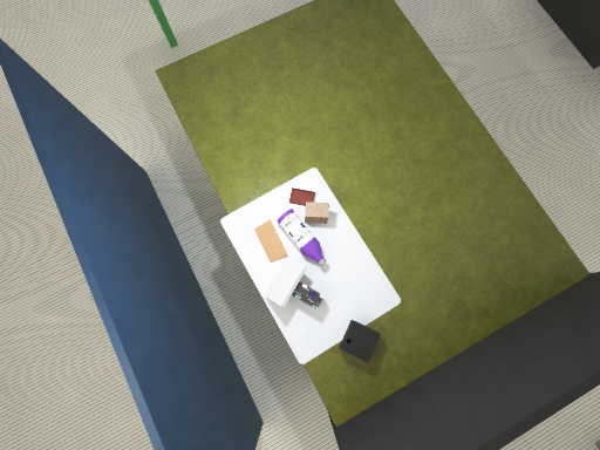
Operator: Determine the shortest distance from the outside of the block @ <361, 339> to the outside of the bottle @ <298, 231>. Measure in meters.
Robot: around 0.195 m
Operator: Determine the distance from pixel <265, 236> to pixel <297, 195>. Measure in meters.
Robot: around 0.182 m
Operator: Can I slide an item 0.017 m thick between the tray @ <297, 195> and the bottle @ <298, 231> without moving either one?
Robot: yes
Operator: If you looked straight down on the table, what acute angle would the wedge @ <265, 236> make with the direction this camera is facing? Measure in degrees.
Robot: around 28 degrees
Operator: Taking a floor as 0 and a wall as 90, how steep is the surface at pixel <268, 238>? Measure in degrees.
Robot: around 19 degrees
